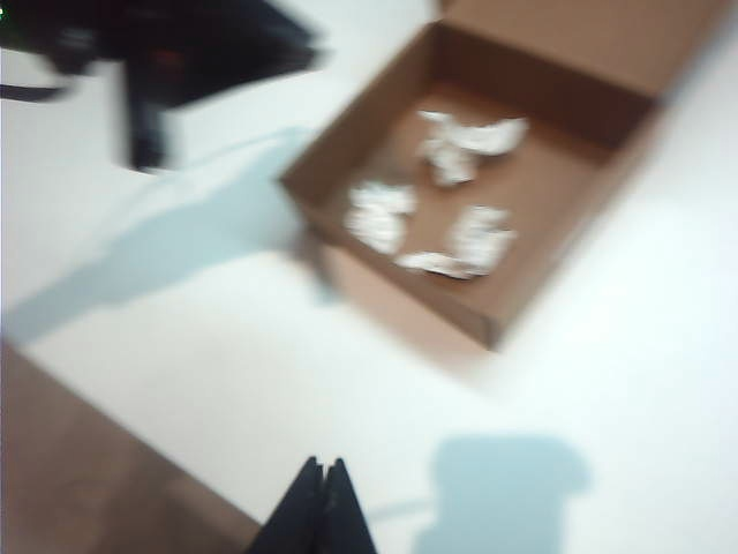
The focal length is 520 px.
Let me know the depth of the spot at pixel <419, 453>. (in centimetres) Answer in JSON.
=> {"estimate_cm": 34.1}
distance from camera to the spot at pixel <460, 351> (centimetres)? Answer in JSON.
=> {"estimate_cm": 36.3}
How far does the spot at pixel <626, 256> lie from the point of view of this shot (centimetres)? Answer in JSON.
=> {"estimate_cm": 35.9}
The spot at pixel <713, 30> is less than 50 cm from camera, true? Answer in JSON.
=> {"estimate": true}
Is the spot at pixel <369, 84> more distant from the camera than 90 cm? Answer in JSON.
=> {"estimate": false}
